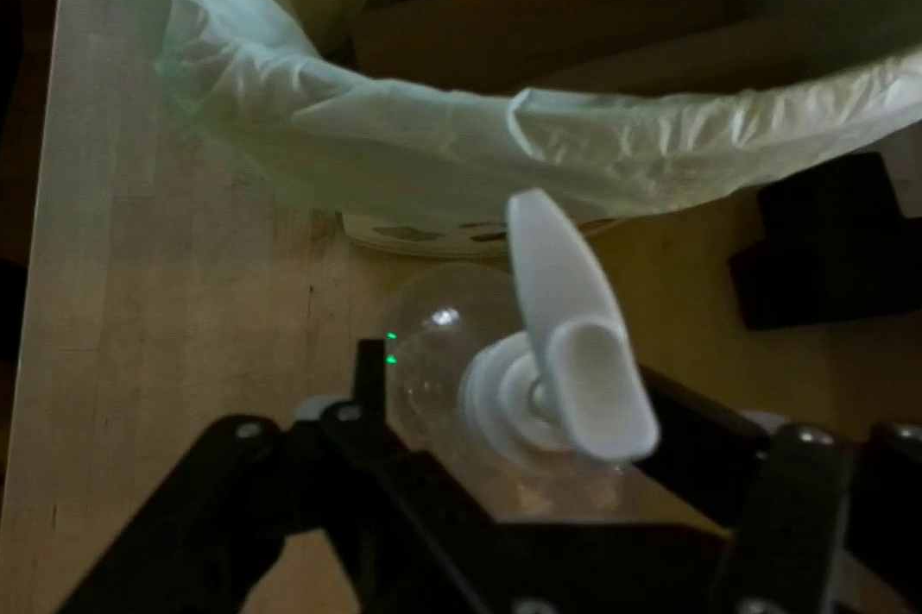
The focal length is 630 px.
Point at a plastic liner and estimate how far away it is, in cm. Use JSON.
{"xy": [421, 141], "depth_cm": 16.3}
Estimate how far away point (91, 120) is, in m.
0.379
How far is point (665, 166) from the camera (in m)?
0.169
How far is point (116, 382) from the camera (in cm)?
35.3
